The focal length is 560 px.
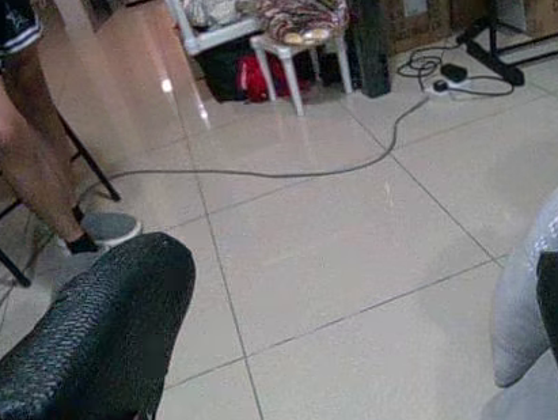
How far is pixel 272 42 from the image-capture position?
1.914 meters

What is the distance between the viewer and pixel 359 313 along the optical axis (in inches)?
45.15

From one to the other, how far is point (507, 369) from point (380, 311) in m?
0.302

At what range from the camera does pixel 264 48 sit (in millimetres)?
1987

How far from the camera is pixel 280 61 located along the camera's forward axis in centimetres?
211.0

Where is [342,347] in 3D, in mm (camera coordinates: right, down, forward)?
(128, 273, 1085)

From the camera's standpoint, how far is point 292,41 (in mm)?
1839

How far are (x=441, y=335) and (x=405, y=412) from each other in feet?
0.592

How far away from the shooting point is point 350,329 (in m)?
1.118

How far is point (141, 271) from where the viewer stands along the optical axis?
0.086 metres

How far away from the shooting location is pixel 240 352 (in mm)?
1157

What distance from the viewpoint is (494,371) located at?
929mm

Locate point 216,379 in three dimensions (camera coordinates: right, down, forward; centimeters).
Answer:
(-12.4, 34.2, 111.5)

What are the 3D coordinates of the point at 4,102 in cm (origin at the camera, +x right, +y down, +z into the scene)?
(-59.3, -23.3, 125.1)
